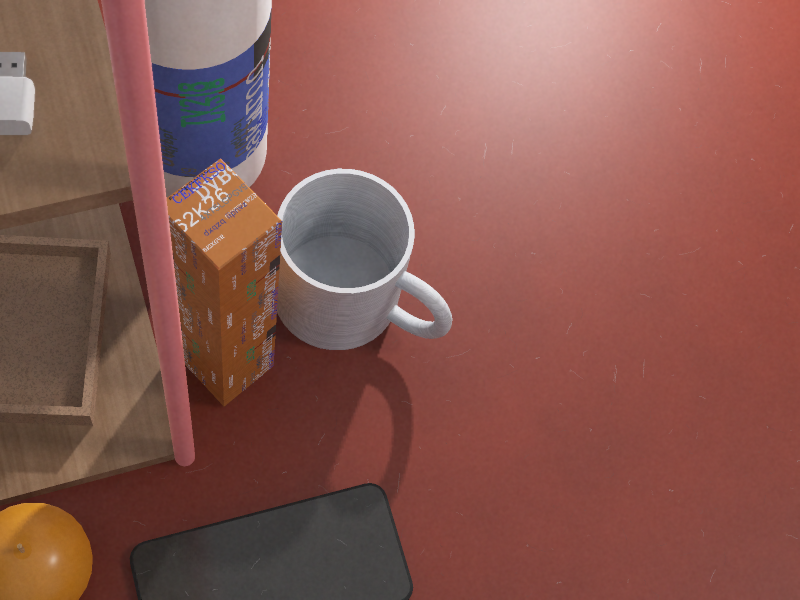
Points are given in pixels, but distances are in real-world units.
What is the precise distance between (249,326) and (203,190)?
104 millimetres

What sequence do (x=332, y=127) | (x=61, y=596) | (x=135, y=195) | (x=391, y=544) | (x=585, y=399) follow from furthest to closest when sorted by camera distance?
(x=332, y=127)
(x=585, y=399)
(x=391, y=544)
(x=61, y=596)
(x=135, y=195)

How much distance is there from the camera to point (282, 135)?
85.2 cm

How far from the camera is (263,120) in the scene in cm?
78.7

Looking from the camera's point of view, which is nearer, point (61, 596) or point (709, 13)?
point (61, 596)

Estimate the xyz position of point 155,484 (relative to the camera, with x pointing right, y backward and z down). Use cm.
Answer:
(-13.8, -75.4, 10.4)

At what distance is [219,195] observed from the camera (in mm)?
616

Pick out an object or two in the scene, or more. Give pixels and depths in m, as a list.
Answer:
- box (225, 279): 0.617 m

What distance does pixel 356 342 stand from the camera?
792 mm

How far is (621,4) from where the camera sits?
922 millimetres

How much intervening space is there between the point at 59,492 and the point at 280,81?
0.982ft

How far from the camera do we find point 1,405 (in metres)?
0.734

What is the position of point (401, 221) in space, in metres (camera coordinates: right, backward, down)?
(0.001, -0.756, -0.044)

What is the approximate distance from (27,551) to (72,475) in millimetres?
73

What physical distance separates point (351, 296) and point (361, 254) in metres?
0.099

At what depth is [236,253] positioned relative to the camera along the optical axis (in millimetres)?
605

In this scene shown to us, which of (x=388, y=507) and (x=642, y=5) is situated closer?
(x=388, y=507)

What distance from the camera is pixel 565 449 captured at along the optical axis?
789mm
